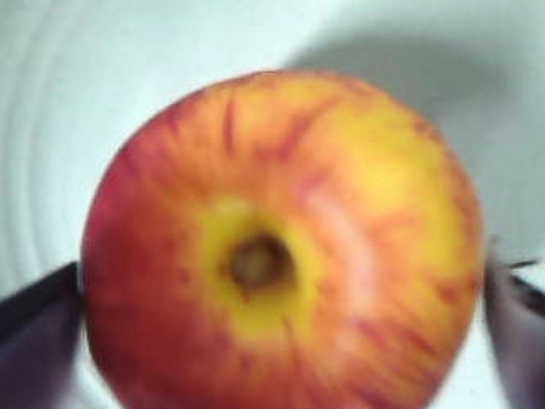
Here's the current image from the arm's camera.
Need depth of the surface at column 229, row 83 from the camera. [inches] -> Roughly 4.7 inches from the viewpoint.
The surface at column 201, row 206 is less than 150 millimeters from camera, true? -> Yes.
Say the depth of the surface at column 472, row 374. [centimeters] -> 17.1 centimeters, roughly.
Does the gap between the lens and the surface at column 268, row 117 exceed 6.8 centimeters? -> Yes.
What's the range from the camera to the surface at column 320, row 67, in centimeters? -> Somewhere near 16.6 centimeters.
